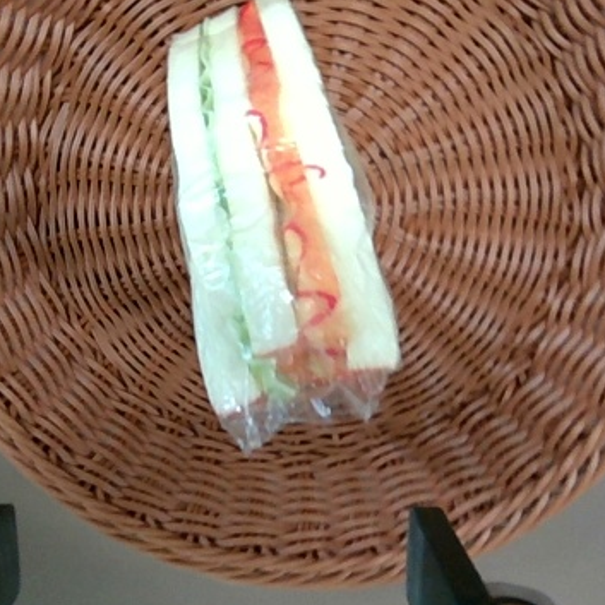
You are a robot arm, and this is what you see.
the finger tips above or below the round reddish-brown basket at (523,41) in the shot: Below
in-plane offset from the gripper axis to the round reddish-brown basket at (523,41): Right 11.0 centimetres; up 13.5 centimetres
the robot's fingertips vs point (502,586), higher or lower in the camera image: Higher
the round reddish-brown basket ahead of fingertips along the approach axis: 11.1 centimetres
